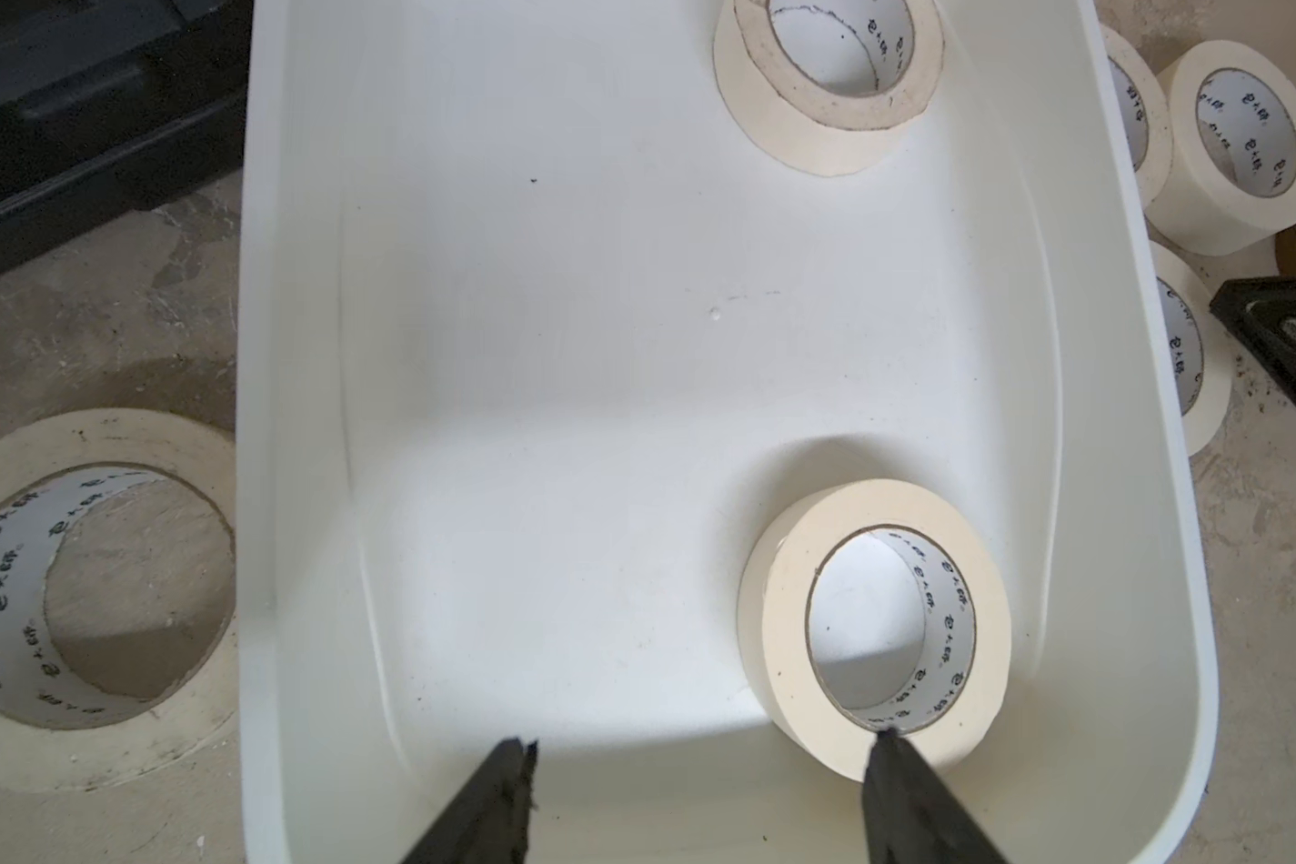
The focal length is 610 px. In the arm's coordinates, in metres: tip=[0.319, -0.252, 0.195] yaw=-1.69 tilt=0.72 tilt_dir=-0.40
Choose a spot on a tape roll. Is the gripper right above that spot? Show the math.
Tape roll: pixel (829, 24)
Where the gripper would land: (612, 648)
Gap right in the image ≈ 0.112 m
Gap up in the image ≈ 0.316 m
Image right, in the arm's axes = (cos(yaw), sin(yaw)) = (cos(-1.69), sin(-1.69)) = (-0.119, -0.993)
Image up, in the arm's axes = (-sin(yaw), cos(yaw)) = (0.993, -0.119)
Move = gap right × image right + gap up × image up = 0.112 × (-0.119, -0.993) + 0.316 × (0.993, -0.119) = (0.300, -0.149) m
Goal = tip + move = (0.319, -0.252) + (0.300, -0.149) = (0.619, -0.401) m
Distance to move = √(0.300² + (-0.149)²) = 0.335 m
Lined up (within 0.02 m)? 0.335 ≥ 0.02, so no
